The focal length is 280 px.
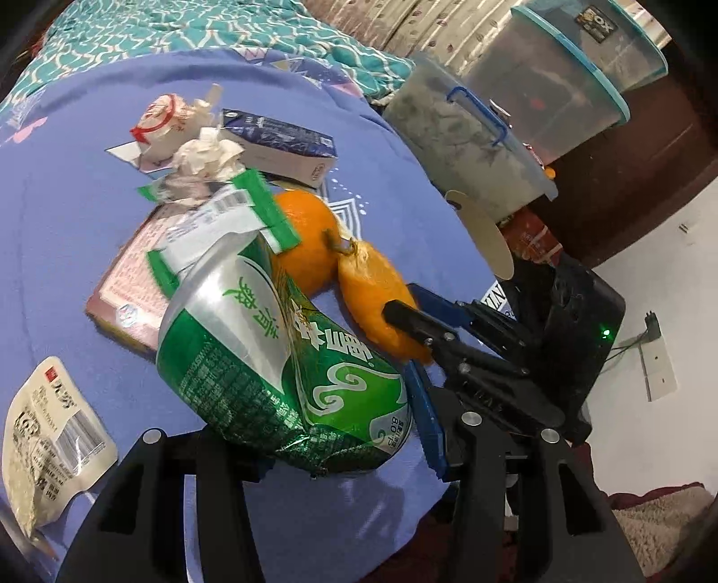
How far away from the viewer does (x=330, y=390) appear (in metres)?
0.084

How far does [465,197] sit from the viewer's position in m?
0.535

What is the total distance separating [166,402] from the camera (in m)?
0.125

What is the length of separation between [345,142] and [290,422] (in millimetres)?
389

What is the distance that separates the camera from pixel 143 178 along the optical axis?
0.171 m

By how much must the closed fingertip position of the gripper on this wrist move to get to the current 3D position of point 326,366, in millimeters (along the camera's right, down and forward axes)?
(-9, -13, -39)

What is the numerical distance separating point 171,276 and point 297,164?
0.161 meters

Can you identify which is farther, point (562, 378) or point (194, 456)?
point (562, 378)

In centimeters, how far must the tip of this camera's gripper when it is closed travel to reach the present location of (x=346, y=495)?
10.0

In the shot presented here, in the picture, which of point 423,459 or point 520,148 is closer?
point 423,459

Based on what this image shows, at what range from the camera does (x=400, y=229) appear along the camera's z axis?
31.2cm

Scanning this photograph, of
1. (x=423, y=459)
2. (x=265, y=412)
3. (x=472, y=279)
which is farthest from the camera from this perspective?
(x=472, y=279)

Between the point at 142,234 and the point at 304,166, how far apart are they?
0.521 ft

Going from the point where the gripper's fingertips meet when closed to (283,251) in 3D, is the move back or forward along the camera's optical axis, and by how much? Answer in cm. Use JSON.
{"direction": "forward", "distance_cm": 3.3}

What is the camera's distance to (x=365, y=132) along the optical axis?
0.393 meters

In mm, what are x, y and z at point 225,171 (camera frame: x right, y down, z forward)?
(-91, -92, 165)

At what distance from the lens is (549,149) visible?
1.430 ft

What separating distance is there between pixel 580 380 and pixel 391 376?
0.371 feet

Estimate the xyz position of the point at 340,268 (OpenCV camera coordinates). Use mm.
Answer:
(-9, -24, 198)

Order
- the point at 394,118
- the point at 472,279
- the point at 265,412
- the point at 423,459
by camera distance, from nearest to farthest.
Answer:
1. the point at 265,412
2. the point at 423,459
3. the point at 472,279
4. the point at 394,118

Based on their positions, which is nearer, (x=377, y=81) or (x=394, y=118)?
(x=394, y=118)

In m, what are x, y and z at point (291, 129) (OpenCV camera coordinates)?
(-0.058, -0.160, 0.216)

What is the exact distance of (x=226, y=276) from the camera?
6.1cm

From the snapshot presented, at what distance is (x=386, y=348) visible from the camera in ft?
0.651

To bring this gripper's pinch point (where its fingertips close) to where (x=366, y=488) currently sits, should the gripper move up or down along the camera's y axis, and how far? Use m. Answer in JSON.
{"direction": "down", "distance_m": 0.098}

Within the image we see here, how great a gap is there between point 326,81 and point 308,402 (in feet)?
1.977

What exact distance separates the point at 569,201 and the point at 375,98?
1.071 m
